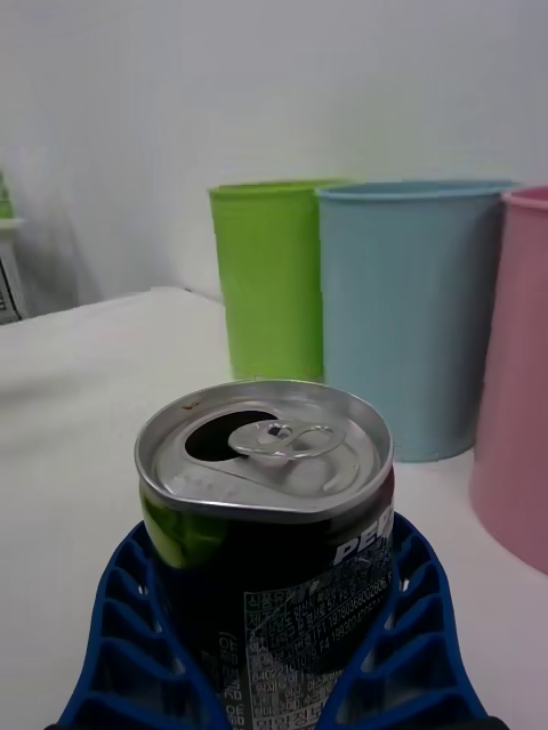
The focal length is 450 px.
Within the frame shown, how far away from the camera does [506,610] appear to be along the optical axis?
0.860ft

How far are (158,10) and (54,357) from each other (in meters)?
0.587

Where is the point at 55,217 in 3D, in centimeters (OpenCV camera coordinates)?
(-75.9, -53.8, 158.0)

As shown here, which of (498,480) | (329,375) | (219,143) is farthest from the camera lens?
(219,143)

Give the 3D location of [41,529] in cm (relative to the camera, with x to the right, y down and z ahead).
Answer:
(-17.7, 12.6, 34.6)

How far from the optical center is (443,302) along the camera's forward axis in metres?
0.325

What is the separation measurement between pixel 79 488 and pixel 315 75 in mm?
513

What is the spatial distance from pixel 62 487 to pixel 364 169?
454mm

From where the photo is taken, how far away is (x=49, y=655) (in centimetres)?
25.5

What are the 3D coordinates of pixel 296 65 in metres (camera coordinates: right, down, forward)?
(0.032, -0.365, 0.534)

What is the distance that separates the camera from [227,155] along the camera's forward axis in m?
0.697

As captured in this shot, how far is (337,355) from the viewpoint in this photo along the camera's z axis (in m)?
0.393

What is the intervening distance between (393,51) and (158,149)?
0.553m

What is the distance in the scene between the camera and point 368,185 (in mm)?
430

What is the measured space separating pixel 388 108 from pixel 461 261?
0.243 m

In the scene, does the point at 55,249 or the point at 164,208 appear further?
the point at 55,249

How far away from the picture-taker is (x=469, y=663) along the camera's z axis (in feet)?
0.777

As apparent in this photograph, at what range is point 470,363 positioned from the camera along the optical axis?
35.1cm

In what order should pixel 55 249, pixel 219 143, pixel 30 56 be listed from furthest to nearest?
pixel 55 249, pixel 30 56, pixel 219 143

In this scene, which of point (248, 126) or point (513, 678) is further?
point (248, 126)

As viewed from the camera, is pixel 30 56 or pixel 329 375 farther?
pixel 30 56

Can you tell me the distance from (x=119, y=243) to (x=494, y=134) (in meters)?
0.989

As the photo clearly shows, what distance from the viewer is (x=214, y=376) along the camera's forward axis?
0.576 m
